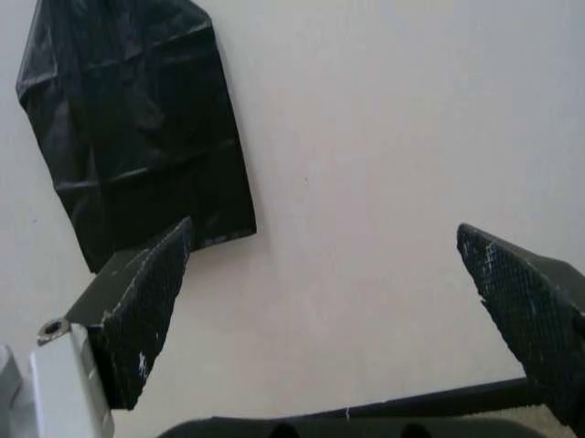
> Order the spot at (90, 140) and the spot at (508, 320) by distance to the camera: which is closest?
spot at (508, 320)
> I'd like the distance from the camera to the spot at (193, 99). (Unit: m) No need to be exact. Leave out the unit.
0.43
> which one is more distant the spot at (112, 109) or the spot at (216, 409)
spot at (216, 409)
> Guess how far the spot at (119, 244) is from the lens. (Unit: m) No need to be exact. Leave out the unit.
0.48
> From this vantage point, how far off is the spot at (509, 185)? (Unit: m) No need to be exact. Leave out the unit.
0.47
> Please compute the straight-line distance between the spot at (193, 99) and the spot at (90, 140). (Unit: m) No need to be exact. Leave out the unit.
0.16
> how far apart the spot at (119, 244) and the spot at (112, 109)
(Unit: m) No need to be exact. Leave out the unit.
0.16
